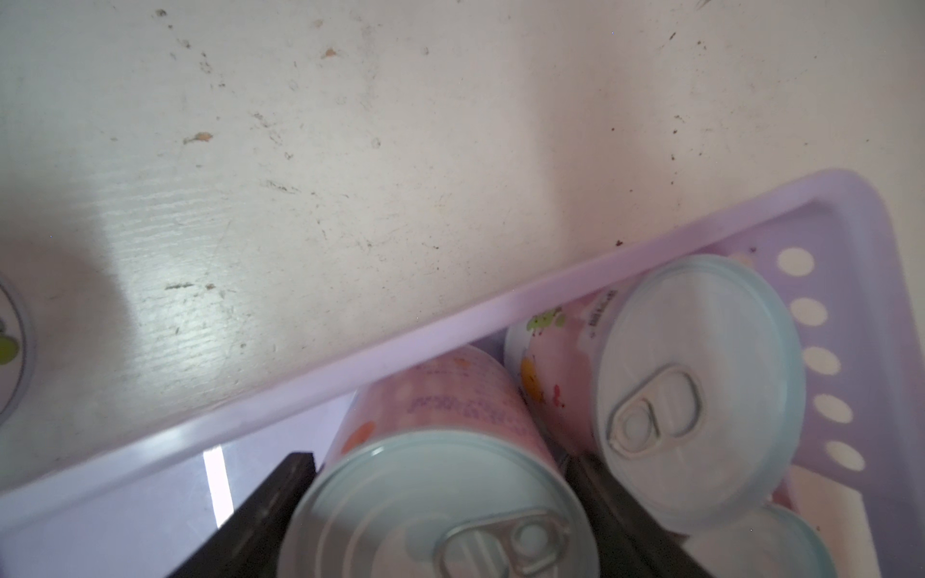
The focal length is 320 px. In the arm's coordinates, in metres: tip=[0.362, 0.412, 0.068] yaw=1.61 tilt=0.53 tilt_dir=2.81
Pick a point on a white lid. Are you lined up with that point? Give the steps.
White lid: at (701, 376)
Spot straight below the gripper: (448, 472)
Offset right in the picture ≈ 0.070 m
Offset up in the picture ≈ 0.027 m
Picture right, in the arm's axes = (cos(yaw), sin(yaw)) = (cos(1.61), sin(1.61)) = (-0.039, 0.999)
Picture up, in the arm's axes = (-sin(yaw), cos(yaw)) = (-0.999, -0.039)
Move = offset right × picture right + offset up × picture up = 0.070 × (-0.039, 0.999) + 0.027 × (-0.999, -0.039) = (-0.030, 0.069) m
Target = tip + move = (0.362, 0.412) + (-0.030, 0.069) = (0.332, 0.481) m
Distance to move = √((-0.030)² + 0.069²) = 0.075 m
Lined up (within 0.02 m)? 0.075 ≥ 0.02, so no
